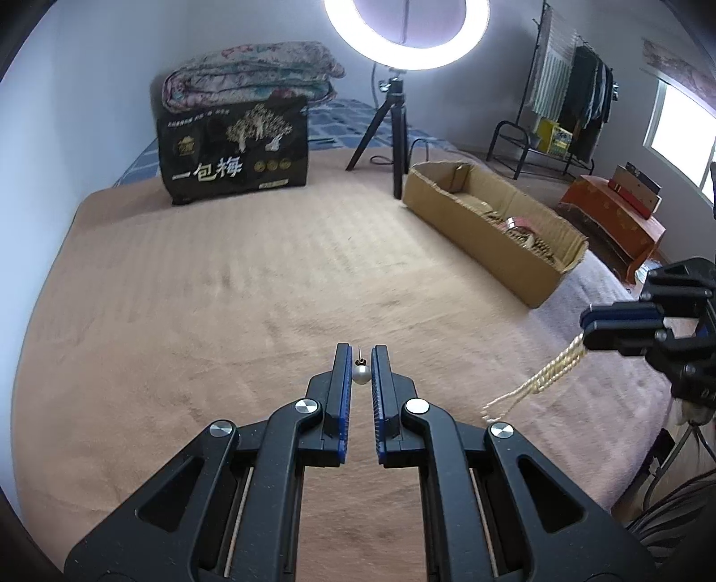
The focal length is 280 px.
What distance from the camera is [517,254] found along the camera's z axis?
27.2 centimetres

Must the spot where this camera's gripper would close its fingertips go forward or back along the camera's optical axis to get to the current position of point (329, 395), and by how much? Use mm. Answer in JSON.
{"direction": "back", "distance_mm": 44}

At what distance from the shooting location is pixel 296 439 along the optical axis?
0.066m

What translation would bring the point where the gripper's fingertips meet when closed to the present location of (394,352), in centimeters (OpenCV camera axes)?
(3.1, 2.4, 9.8)

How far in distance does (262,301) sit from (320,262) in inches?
3.16

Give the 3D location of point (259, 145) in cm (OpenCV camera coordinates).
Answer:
(-14.9, -20.8, 36.0)

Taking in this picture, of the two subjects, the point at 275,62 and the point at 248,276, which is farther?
the point at 275,62

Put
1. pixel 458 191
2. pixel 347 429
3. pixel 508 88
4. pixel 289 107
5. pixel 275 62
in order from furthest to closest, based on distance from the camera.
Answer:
pixel 508 88
pixel 275 62
pixel 458 191
pixel 289 107
pixel 347 429

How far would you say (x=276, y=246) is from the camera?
1.015 feet

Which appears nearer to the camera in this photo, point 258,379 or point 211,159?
point 258,379

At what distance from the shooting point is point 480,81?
156.1 centimetres

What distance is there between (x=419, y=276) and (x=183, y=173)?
0.367m

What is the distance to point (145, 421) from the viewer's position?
0.484 feet

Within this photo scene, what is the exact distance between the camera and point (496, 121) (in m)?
1.870

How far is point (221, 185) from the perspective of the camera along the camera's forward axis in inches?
14.62

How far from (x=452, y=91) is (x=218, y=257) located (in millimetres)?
2073

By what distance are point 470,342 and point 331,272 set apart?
156 millimetres

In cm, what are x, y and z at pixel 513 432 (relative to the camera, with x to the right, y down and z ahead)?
(4.6, 4.4, 6.3)

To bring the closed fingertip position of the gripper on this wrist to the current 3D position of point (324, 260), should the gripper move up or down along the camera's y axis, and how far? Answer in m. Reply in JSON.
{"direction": "up", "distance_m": 0.060}

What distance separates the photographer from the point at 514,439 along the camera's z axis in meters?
0.061

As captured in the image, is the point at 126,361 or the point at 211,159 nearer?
the point at 126,361

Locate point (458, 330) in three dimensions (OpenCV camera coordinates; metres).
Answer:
(0.096, 0.045, 0.251)

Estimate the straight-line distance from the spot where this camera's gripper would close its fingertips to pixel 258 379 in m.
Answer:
0.109

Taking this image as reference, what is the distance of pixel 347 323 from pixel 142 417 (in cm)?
20.1

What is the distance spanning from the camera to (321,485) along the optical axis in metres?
0.148

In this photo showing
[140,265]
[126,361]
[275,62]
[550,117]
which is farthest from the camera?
[550,117]

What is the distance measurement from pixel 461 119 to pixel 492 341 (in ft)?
7.050
